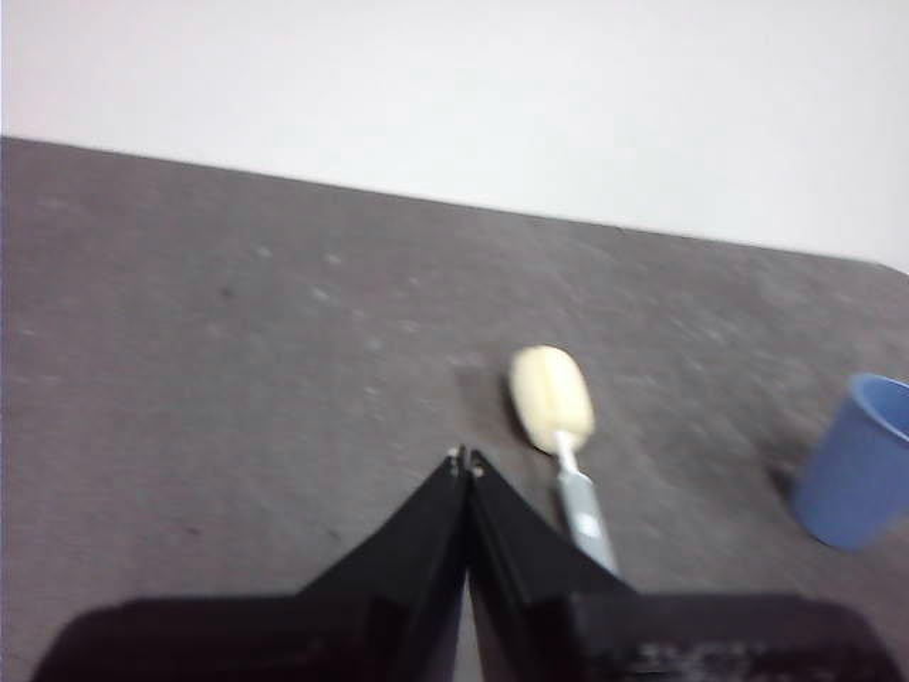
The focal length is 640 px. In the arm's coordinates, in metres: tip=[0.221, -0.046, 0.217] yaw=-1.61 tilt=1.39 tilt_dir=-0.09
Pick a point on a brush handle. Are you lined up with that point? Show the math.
Brush handle: pixel (575, 489)
Where the gripper would land, going straight down: below the picture
Gap right in the picture ≈ 0.117 m
Gap up in the picture ≈ 0.210 m
Picture right, in the arm's axes = (cos(yaw), sin(yaw)) = (cos(-1.61), sin(-1.61)) = (-0.039, -0.999)
Picture up, in the arm's axes = (-sin(yaw), cos(yaw)) = (0.999, -0.039)
Move = gap right * picture right + gap up * picture up = 0.117 * (-0.039, -0.999) + 0.210 * (0.999, -0.039) = (0.205, -0.125) m
New position = tip + move = (0.221, -0.046) + (0.205, -0.125) = (0.426, -0.171) m
Length of the move = sqrt(0.205^2 + (-0.125)^2) = 0.240 m
Lined up (within 0.02 m)? 0.240 >= 0.02, so no
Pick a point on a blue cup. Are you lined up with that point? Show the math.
Blue cup: pixel (850, 496)
Where the gripper would land, going straight down: below the picture
Gap right in the picture ≈ 0.303 m
Gap up in the picture ≈ 0.225 m
Picture right, in the arm's axes = (cos(yaw), sin(yaw)) = (cos(-1.61), sin(-1.61)) = (-0.039, -0.999)
Picture up, in the arm's axes = (-sin(yaw), cos(yaw)) = (0.999, -0.039)
Move = gap right * picture right + gap up * picture up = 0.303 * (-0.039, -0.999) + 0.225 * (0.999, -0.039) = (0.213, -0.311) m
New position = tip + move = (0.221, -0.046) + (0.213, -0.311) = (0.434, -0.357) m
Length of the move = sqrt(0.213^2 + (-0.311)^2) = 0.377 m
Lined up (within 0.02 m)? 0.377 >= 0.02, so no
